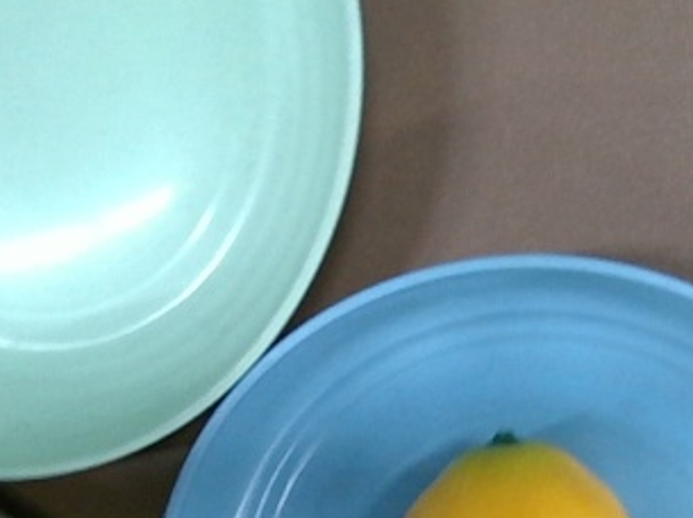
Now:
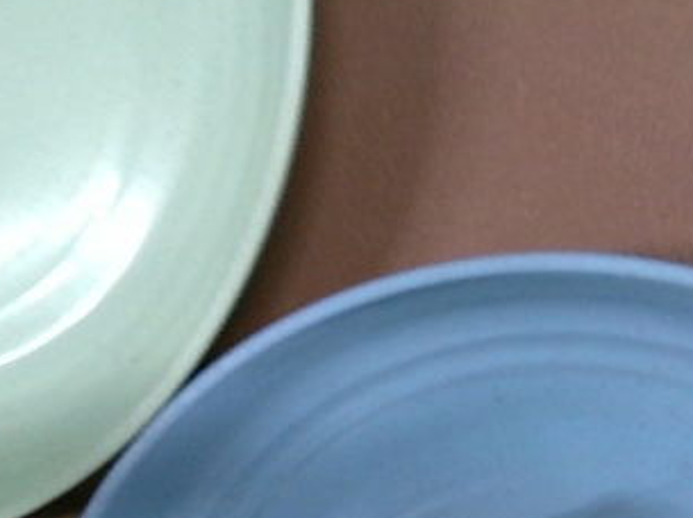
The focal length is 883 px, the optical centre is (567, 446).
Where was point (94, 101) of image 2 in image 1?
[192, 140]
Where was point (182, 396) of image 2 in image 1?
[266, 358]
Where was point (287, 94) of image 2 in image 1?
[345, 142]
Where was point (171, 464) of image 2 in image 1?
[257, 406]
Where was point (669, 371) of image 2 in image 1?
[616, 338]
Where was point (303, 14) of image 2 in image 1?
[357, 88]
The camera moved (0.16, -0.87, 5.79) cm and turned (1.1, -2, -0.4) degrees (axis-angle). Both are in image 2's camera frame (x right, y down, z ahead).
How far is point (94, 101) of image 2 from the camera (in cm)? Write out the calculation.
Match in image 1: (192, 140)
Lens distortion: small
Corrected for the turn = (192, 140) rotated by (-1.1, 2, 0.4) degrees = (232, 161)
Disparity in x = 232 − 94 = 138 px
Pixels from centre = 232 − 567 = -335 px
Depth = (focal length × move right − pixels from centre × move ahead) / disparity = (883 × 0.16 − (-335) × 5.79) / 138 = (141.28 − (-1939.65)) / 138 = 2080.93 / 138 = 15.1 cm
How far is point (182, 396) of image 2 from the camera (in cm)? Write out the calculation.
Match in image 1: (266, 358)
Lens distortion: small
Corrected for the turn = (266, 358) rotated by (-1.1, 2, 0.4) degrees = (301, 374)
Disparity in x = 301 − 182 = 119 px
Pixels from centre = 301 − 567 = -266 px
Depth = (focal length × move right − pixels from centre × move ahead) / disparity = (883 × 0.16 − (-266) × 5.79) / 119 = (141.28 − (-1540.14)) / 119 = 1681.42 / 119 = 14.1 cm
